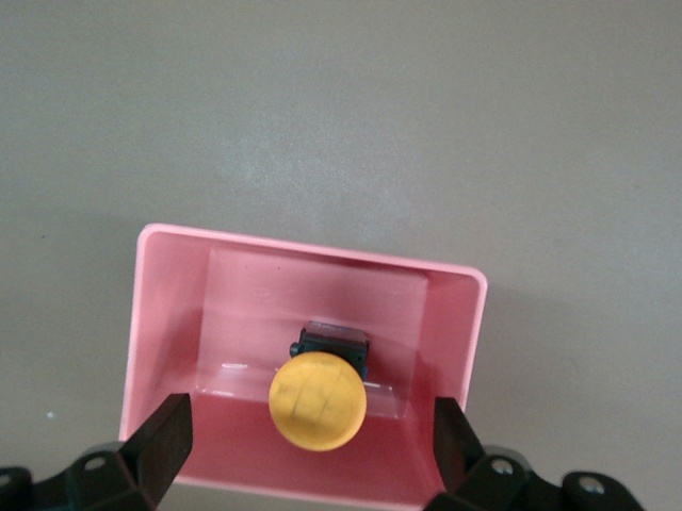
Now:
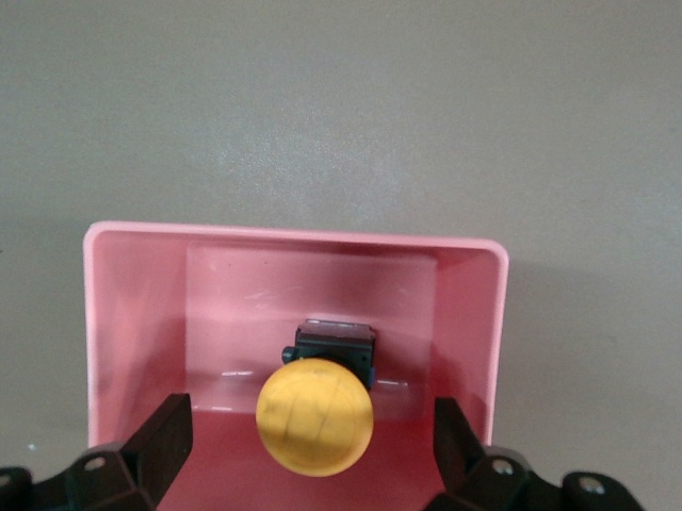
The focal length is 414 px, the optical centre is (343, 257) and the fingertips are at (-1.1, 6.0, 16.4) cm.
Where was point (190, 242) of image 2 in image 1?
[214, 244]
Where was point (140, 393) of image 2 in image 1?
[163, 373]
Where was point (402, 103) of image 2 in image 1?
[410, 142]
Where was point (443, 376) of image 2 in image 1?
[425, 380]
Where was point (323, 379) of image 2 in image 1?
[328, 370]
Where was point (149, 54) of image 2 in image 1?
[194, 78]
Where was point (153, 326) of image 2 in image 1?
[178, 315]
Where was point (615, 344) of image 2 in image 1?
[575, 365]
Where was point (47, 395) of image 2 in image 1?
[69, 370]
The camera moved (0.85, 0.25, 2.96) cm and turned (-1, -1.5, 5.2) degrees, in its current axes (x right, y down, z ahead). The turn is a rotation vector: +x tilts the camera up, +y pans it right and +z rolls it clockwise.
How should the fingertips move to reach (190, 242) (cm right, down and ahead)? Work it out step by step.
Match in image 1: (214, 244)
Lens distortion: small
Corrected for the turn = (214, 244) rotated by (1, 1.5, -5.2) degrees = (225, 248)
Parallax in x = 225 − 190 = 35 px
Pixels from centre = 225 − 343 = -118 px
Depth = (focal length × move right − pixels from centre × move ahead) / parallax = (414 × 0.85 − (-118) × 2.96) / 35 = (351.9 − (-349.28)) / 35 = 701.18 / 35 = 20.0 cm
Right of the camera = (x − centre x) × depth / focal length = (190 − 343) × 20.0 / 414 = -7.4 cm
Down from the camera = (y − centre y) × depth / focal length = (242 − 257) × 20.0 / 414 = -0.7 cm
Offset = (right, down, depth) − fingertips = (-7.4, -0.7, 20.0) − (-1.1, 6.0, 16.4) = (-6.3, -6.7, 3.6) cm
Between the fingers? no
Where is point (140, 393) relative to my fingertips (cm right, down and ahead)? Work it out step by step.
Match in image 1: (163, 373)
Lens distortion: small
Corrected for the turn = (163, 373) rotated by (1, 1.5, -5.2) degrees = (187, 379)
Parallax in x = 187 − 140 = 47 px
Pixels from centre = 187 − 343 = -156 px
Depth = (focal length × move right − pixels from centre × move ahead) / parallax = (414 × 0.85 − (-156) × 2.96) / 47 = (351.9 − (-461.76)) / 47 = 813.66 / 47 = 17.3 cm
Right of the camera ≈ -8.6 cm
Down from the camera ≈ 5.8 cm
Offset = (right, down, depth) − fingertips = (-8.6, 5.8, 17.3) − (-1.1, 6.0, 16.4) = (-7.5, -0.2, 0.9) cm
Between the fingers? no
